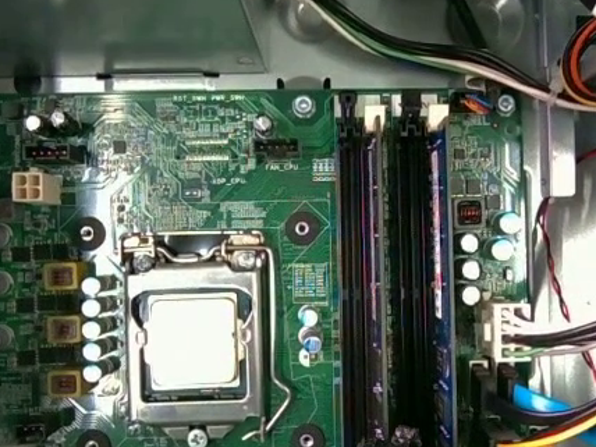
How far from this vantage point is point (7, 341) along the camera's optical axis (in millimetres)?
199

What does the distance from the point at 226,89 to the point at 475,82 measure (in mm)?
89

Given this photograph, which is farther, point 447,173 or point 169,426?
point 169,426

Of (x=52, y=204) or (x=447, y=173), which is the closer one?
(x=447, y=173)

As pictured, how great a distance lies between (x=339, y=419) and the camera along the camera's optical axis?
193mm

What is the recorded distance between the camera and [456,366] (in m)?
0.19

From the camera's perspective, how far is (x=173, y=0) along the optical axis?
0.496ft

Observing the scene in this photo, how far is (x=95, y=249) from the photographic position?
0.20m

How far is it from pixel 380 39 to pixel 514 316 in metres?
0.10

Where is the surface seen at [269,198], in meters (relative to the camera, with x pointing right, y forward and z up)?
(-0.010, 0.198, 0.009)

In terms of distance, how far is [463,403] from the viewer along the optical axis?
0.599 ft

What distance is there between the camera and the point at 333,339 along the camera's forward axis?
19.4 cm

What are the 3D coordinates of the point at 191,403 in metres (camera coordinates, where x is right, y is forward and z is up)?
(-0.036, 0.191, -0.062)

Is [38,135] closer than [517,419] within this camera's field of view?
No

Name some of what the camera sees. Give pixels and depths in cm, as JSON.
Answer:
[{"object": "ram stick", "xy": [437, 295], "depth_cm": 17.7}, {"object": "square processor socket", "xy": [194, 343], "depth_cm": 19.2}]

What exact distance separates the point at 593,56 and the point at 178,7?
0.13 metres

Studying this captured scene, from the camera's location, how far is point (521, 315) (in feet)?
0.56

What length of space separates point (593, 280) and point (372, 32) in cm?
12.6
